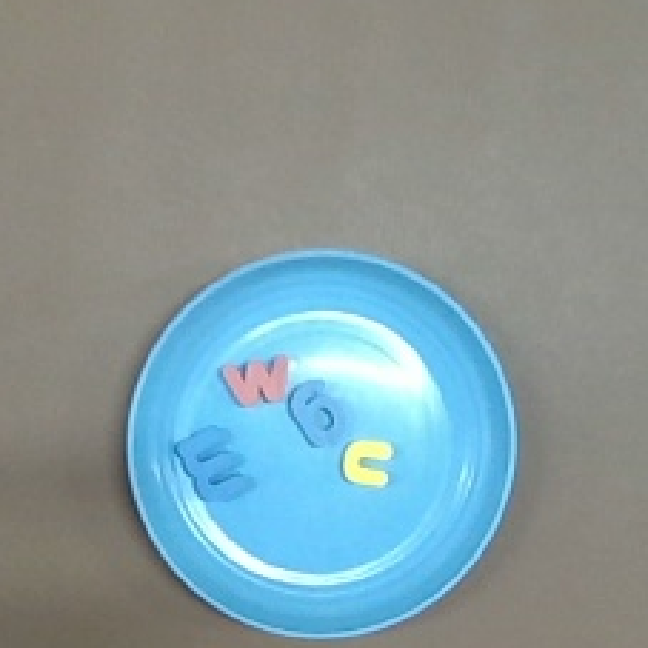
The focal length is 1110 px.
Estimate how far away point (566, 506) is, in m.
0.591
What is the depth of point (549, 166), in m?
0.578
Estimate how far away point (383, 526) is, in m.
0.585
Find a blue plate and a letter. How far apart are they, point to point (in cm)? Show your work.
Blue plate: at (321, 429), depth ~ 57.9 cm
Letter: at (358, 472), depth ~ 58.3 cm
Offset in the image plane ~ 3.0 cm
Depth offset = 58.3 - 57.9 = 0.4 cm
Straight-line distance = sqrt(offset in the image plane**2 + depth offset**2) = sqrt(3.0**2 + 0.4**2) = 3.0 cm
